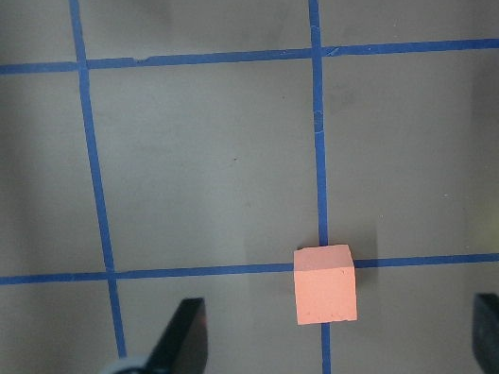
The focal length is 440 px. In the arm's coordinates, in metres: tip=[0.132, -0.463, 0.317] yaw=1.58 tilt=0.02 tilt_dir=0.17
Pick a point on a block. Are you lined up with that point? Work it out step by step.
Block: at (324, 270)
Where the gripper would land: (315, 163)
Error right in the picture ≈ 0.005 m
Error up in the picture ≈ -0.098 m
Picture right, in the arm's axes = (cos(yaw), sin(yaw)) = (cos(1.58), sin(1.58)) = (-0.009, 1.000)
Picture up, in the arm's axes = (-sin(yaw), cos(yaw)) = (-1.000, -0.009)
Move = error right · picture right + error up · picture up = 0.005 · (-0.009, 1.000) + (-0.098) · (-1.000, -0.009) = (0.098, 0.006) m
New position = tip + move = (0.132, -0.463) + (0.098, 0.006) = (0.230, -0.457) m
Distance to move = √(0.098² + 0.006²) = 0.098 m
Lined up (within 0.02 m)? 0.098 ≥ 0.02, so no
